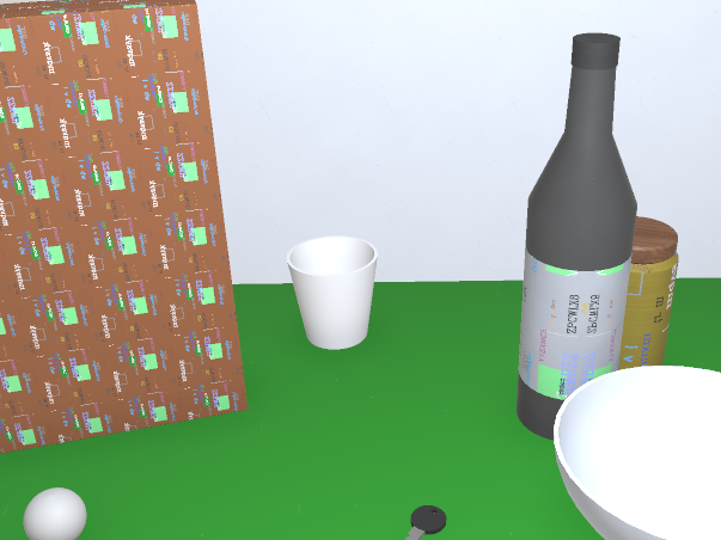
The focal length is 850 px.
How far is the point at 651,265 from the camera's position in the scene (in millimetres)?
662

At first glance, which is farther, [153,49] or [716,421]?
[716,421]

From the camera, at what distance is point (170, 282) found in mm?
642

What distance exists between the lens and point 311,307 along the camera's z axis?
764mm

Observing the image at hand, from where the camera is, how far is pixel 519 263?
46.24 inches

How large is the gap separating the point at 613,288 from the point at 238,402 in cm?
31.4

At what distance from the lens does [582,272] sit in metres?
0.586

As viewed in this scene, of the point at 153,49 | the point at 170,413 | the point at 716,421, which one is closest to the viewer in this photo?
the point at 153,49

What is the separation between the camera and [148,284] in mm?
638

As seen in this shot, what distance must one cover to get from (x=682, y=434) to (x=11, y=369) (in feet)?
1.642

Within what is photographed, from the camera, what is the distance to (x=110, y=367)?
0.662 metres

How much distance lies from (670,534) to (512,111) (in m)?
0.637

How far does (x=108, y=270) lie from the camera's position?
62.6cm

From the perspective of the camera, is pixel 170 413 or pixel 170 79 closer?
pixel 170 79

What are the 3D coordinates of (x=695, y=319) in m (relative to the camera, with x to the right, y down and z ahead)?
(0.320, 0.047, 0.805)

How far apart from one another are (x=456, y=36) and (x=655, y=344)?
1.642ft

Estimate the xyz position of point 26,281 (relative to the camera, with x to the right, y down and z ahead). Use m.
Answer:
(-0.238, 0.008, 0.615)
